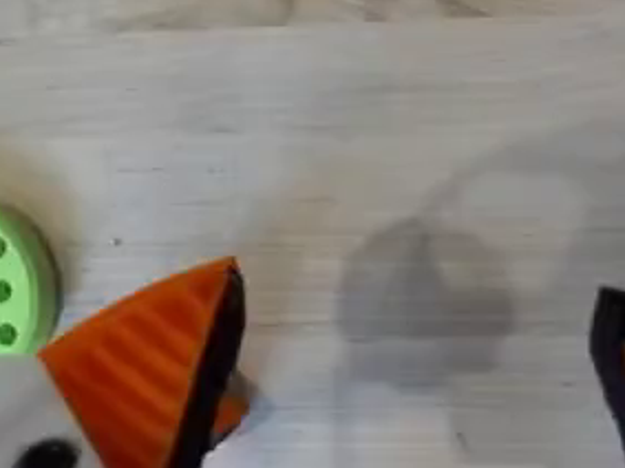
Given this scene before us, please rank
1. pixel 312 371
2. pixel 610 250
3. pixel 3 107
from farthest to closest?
pixel 3 107 → pixel 312 371 → pixel 610 250

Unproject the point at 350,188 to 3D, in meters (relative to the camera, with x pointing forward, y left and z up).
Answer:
(0.353, -0.017, 0.020)

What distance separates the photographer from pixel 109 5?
14.87 inches

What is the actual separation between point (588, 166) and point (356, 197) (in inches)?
3.93

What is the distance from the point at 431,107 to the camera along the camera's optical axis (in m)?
0.34

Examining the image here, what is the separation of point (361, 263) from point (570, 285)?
0.09 metres

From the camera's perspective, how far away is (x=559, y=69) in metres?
0.33

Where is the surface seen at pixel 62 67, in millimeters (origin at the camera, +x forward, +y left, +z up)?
(383, 111, 75)

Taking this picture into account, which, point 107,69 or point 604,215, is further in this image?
point 107,69

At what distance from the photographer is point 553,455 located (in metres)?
0.33

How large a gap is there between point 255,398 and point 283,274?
2.23 inches

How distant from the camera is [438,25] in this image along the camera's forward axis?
34.5 cm

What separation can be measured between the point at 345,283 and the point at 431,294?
3.8 centimetres

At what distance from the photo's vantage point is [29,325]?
367mm

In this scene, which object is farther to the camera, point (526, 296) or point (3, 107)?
point (3, 107)

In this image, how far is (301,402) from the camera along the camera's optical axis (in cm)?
35.9

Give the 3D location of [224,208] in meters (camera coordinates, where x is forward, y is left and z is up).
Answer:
(0.366, 0.038, 0.011)

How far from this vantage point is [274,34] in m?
0.36

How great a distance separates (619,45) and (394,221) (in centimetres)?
12.1

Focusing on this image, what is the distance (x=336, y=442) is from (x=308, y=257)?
83 millimetres

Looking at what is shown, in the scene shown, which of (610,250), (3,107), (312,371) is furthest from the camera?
(3,107)

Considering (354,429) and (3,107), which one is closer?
(354,429)

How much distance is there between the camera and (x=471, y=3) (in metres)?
0.34
